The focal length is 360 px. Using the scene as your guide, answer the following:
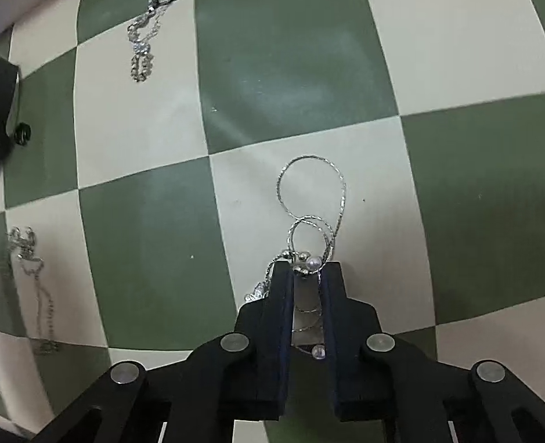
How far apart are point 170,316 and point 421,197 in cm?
11.3

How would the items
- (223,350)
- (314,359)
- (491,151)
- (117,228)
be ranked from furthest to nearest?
(117,228) → (314,359) → (491,151) → (223,350)

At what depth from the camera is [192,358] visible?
79mm

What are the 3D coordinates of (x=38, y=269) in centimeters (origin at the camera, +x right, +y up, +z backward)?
(-13.3, -3.0, -17.1)

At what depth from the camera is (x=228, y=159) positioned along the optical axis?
13.7cm

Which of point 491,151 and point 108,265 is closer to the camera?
point 491,151

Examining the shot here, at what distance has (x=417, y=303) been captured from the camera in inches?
4.77

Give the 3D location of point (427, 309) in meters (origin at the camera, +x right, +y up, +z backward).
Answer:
(0.056, -0.033, -0.120)

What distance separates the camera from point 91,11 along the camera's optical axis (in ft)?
0.506

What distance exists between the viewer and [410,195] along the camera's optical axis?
120 millimetres

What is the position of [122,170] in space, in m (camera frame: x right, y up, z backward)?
(-0.068, 0.021, -0.150)

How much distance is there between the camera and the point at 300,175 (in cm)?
13.0

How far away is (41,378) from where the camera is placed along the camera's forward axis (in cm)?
17.9

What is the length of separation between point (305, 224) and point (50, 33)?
18.8 cm

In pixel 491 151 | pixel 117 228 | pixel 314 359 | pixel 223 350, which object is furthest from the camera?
pixel 117 228

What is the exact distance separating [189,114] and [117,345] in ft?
0.375

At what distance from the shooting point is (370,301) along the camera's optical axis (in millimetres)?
126

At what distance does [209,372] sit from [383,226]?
0.079m

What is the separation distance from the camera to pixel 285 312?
0.318 ft

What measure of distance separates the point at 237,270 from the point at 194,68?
85 mm

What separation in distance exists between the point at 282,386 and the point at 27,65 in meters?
0.224

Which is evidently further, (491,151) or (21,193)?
(21,193)

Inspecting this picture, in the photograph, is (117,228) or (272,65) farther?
(117,228)
